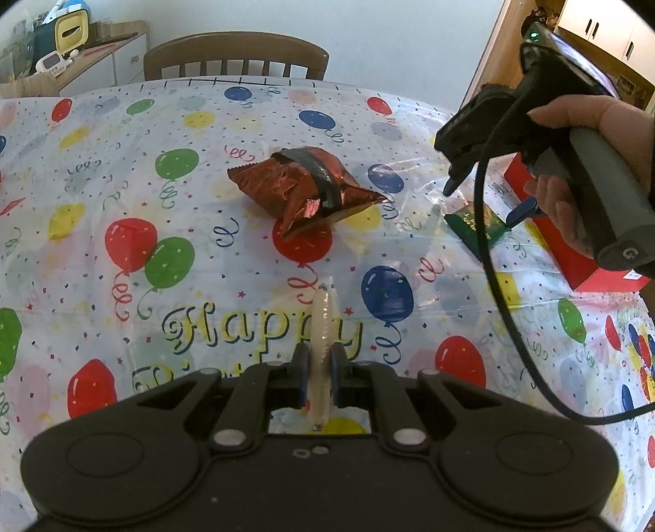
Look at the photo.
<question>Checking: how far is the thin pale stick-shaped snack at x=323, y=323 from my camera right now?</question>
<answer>Approximately 0.140 metres.</answer>
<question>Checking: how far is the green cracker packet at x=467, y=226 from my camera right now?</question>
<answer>Approximately 0.258 metres.</answer>
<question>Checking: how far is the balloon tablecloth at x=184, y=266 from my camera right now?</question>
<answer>Approximately 0.186 metres.</answer>
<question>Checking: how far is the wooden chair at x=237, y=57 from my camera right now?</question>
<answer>Approximately 0.573 metres.</answer>
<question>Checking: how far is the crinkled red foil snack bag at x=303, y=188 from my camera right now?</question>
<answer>Approximately 0.184 metres.</answer>
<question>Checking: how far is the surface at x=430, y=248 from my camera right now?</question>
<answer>Approximately 0.241 metres.</answer>
